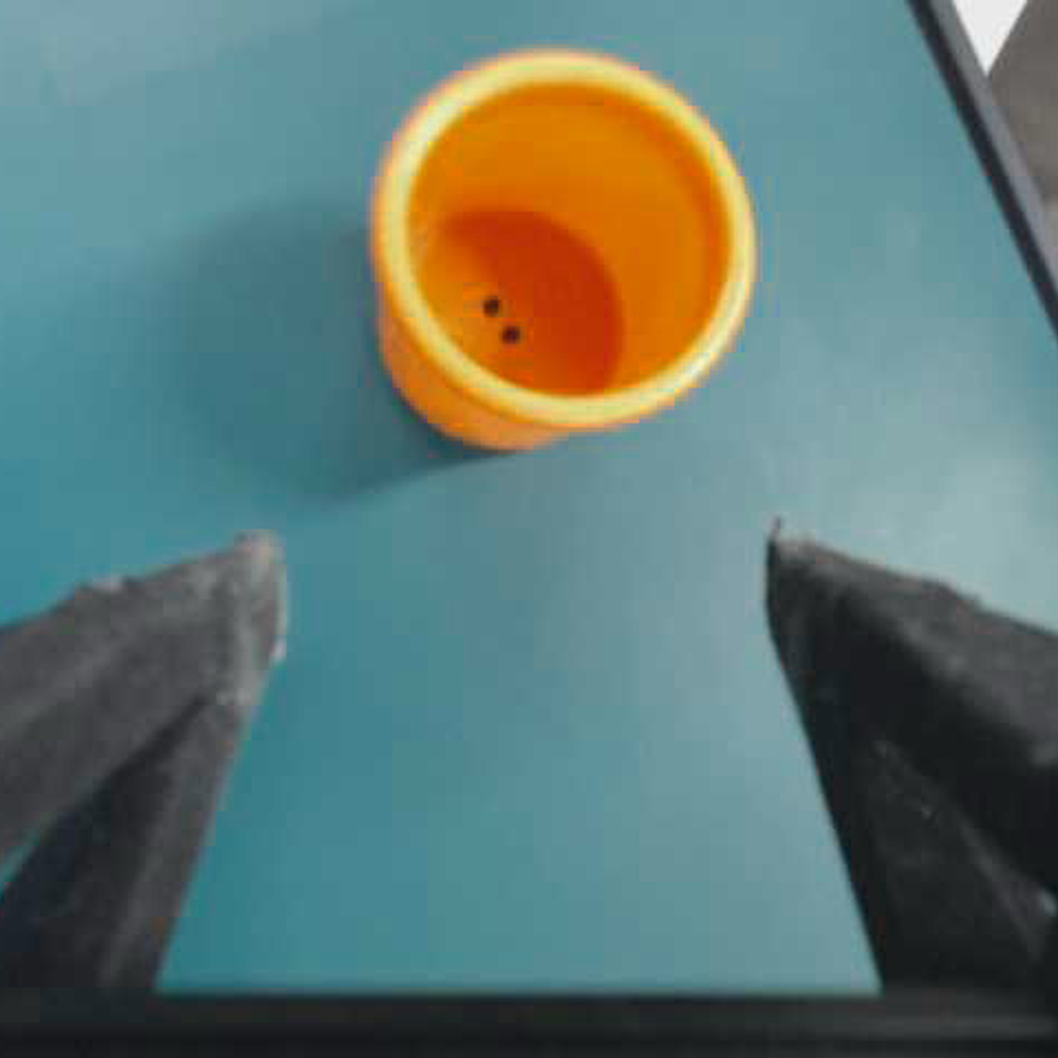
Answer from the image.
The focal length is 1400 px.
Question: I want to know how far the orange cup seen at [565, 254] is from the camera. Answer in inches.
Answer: 10.8 inches

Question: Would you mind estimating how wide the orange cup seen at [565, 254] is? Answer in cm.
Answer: 6.1 centimetres

